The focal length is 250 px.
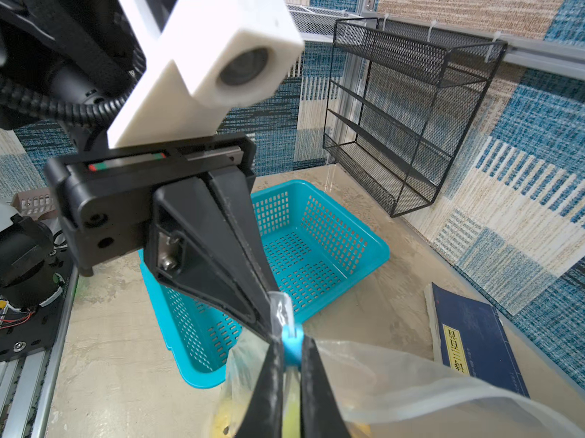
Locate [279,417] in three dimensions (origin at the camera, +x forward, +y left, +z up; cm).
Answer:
(6.3, 0.3, -4.7)

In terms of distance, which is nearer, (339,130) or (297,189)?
(297,189)

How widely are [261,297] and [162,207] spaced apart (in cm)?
5.6

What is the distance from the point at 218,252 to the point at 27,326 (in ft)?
1.575

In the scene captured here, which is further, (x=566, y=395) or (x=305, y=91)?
(x=305, y=91)

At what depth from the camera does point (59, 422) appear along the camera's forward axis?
30.7cm

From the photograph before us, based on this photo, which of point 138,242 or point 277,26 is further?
point 138,242

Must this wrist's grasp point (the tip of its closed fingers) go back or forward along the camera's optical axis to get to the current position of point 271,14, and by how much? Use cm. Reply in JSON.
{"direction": "back", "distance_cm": 2.3}

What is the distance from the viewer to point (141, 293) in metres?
0.441

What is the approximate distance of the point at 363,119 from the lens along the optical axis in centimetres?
74.3

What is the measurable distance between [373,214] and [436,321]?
0.299m

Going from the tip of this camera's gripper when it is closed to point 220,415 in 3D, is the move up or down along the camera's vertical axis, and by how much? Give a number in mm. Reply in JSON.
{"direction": "down", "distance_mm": 184}

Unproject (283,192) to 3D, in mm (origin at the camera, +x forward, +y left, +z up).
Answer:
(542, 20, 54)

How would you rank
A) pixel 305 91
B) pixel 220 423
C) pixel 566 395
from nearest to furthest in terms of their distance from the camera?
pixel 220 423
pixel 566 395
pixel 305 91

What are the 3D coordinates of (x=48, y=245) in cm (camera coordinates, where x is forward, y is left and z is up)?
(36.5, 36.3, -3.6)

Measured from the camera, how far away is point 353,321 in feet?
1.437

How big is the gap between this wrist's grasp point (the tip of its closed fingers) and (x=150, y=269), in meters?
0.086

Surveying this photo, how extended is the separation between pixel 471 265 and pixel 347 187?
0.359 meters

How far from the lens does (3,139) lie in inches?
20.66

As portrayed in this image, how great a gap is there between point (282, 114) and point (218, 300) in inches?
27.90

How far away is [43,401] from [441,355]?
0.560 metres

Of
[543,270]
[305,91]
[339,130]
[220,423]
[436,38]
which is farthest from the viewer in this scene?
[339,130]

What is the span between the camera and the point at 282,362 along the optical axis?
82 mm

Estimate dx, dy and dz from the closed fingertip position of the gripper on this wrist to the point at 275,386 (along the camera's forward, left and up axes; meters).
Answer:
(-0.024, 0.004, 0.005)

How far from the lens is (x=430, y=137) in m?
0.567

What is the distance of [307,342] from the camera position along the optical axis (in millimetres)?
89

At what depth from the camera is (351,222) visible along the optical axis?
18.71 inches
